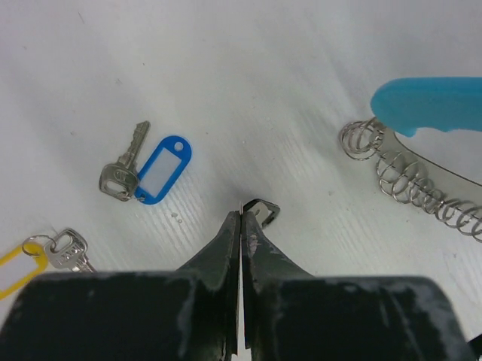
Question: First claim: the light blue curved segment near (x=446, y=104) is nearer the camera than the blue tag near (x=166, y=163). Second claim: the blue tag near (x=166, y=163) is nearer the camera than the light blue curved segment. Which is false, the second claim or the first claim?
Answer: The second claim.

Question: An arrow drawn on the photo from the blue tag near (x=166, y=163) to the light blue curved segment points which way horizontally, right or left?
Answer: Right.

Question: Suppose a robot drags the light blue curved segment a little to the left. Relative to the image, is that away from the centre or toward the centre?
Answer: Toward the centre.

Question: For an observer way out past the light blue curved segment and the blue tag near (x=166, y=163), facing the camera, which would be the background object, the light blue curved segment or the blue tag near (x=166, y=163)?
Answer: The light blue curved segment.

